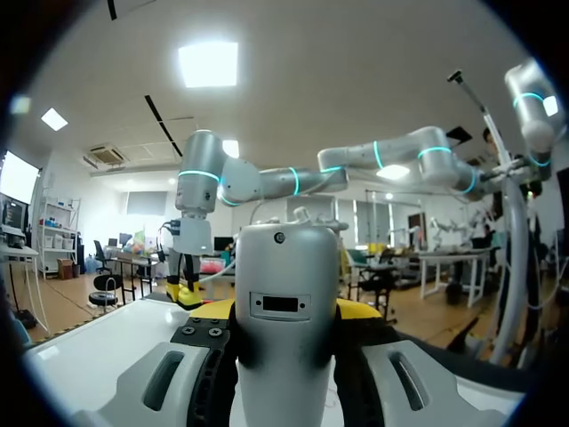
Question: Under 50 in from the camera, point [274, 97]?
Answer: No

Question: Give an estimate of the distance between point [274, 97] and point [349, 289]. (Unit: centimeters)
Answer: roughly 264.0 cm

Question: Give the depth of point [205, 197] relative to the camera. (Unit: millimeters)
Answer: Close to 380 mm.

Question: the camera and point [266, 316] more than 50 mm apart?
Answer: Yes

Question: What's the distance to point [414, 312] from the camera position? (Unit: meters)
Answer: The camera is 1.943 m from point [414, 312].

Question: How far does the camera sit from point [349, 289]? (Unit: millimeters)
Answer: I'd say 2340 mm.

